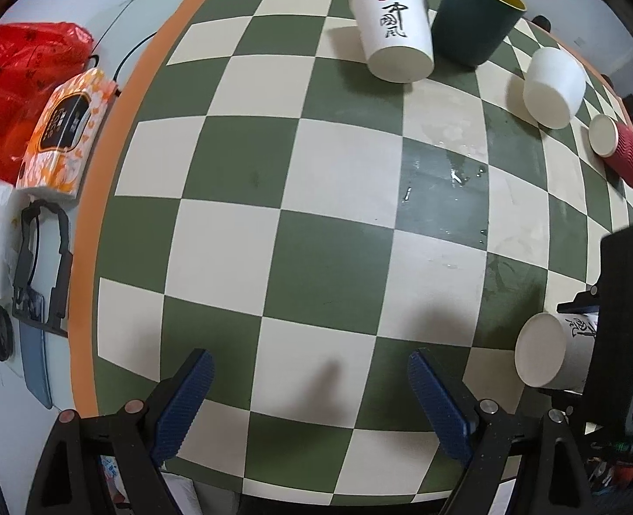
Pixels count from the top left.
Input: is the point at <290, 198> closer than 39 centimetres to the camera
Answer yes or no.
Output: yes
Input: Work out how far the point at <509, 255> is from the camera's viewpoint. I need it in centimetres. Leave out the unit.
Output: 18.7
Input: the camera and the point at <218, 239> less than 10 centimetres apart? Answer yes or no.
Output: no
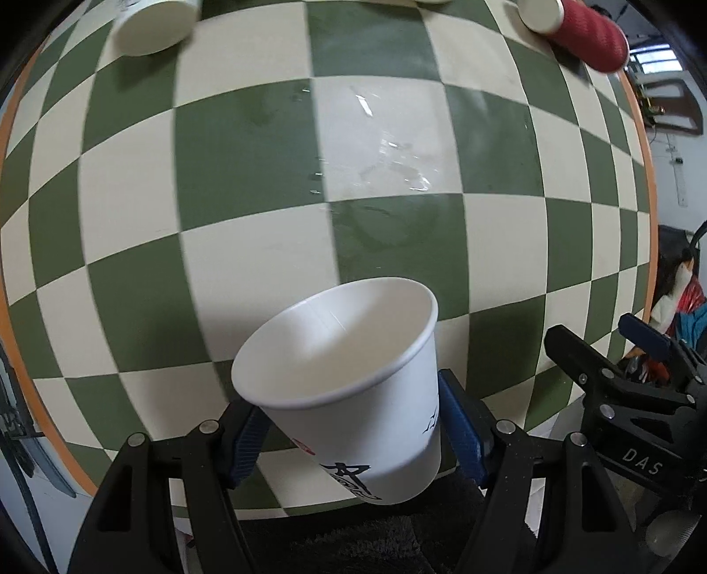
Input: is the point at <283, 114> closer than 23 centimetres to the camera
Answer yes or no.
Output: yes
Input: Work out how far the point at <377, 460> is from the camera's viewpoint. I need it in centimetres. Leave out the unit.
Output: 7.9
Input: the camera and the point at <210, 152> less than 30 centimetres apart? Answer yes or no.
Output: yes
